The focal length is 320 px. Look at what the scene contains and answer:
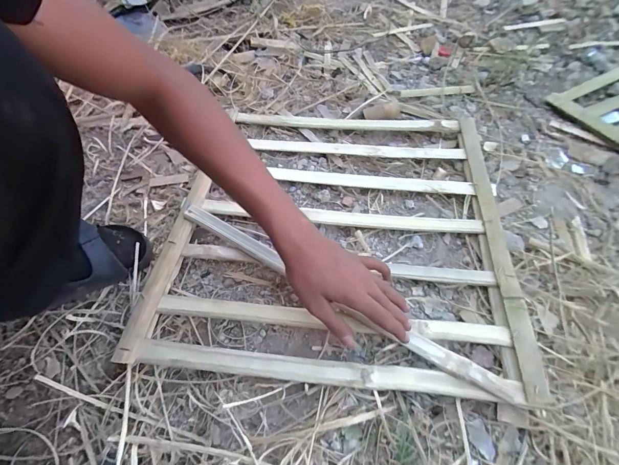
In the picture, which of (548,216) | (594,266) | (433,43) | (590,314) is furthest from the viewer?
(433,43)

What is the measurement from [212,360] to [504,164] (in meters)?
0.601

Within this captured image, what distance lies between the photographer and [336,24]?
82.9 centimetres

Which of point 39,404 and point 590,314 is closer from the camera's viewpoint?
point 39,404

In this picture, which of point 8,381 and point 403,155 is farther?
point 403,155

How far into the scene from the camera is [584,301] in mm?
456

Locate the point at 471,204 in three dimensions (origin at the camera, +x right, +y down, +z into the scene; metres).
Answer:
(0.270, -0.047, 0.540)

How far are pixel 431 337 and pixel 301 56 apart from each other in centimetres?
67.1

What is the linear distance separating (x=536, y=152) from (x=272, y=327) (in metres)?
0.596

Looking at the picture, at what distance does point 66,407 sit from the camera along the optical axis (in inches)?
15.51

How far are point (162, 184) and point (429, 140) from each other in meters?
0.516

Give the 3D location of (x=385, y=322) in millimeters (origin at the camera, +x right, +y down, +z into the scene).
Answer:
(84, 99, 356)

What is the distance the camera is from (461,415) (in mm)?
383

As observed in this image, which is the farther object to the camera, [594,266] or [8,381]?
[594,266]

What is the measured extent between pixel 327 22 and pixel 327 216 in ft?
1.911

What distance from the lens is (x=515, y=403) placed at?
1.208 feet

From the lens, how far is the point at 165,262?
459 millimetres

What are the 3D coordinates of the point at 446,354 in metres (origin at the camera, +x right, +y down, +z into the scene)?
(0.167, 0.149, 0.395)

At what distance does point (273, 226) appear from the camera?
0.341 meters

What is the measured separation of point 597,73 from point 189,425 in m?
1.056

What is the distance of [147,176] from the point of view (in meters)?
0.591

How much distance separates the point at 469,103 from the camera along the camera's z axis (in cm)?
70.2

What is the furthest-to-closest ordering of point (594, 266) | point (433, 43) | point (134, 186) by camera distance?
1. point (433, 43)
2. point (134, 186)
3. point (594, 266)
